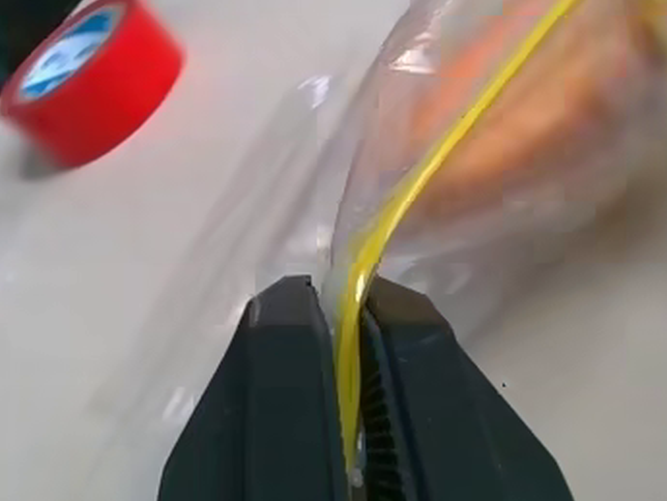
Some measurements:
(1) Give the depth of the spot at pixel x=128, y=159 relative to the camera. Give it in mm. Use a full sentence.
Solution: From where the picture was taken, the spot at pixel x=128, y=159 is about 400 millimeters away.
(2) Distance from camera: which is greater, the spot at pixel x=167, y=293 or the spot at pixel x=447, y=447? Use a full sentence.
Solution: Comparing the spot at pixel x=167, y=293 with the spot at pixel x=447, y=447, the object at greater depth is the spot at pixel x=167, y=293.
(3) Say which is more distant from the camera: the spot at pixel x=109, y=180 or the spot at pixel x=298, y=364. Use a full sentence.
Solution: Between the spot at pixel x=109, y=180 and the spot at pixel x=298, y=364, the one lying at greater depth is the spot at pixel x=109, y=180.
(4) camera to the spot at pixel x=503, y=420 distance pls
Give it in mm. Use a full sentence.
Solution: The depth of the spot at pixel x=503, y=420 is 71 millimeters.
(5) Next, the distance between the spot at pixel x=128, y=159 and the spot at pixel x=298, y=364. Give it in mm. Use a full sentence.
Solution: The segment joining the spot at pixel x=128, y=159 and the spot at pixel x=298, y=364 has a length of 348 millimeters.
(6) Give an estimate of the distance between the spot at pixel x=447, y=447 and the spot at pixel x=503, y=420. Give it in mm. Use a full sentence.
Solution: The actual distance between the spot at pixel x=447, y=447 and the spot at pixel x=503, y=420 is close to 8 millimeters.
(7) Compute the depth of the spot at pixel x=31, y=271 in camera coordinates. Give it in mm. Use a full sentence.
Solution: The spot at pixel x=31, y=271 appears at a camera distance of 379 millimeters.
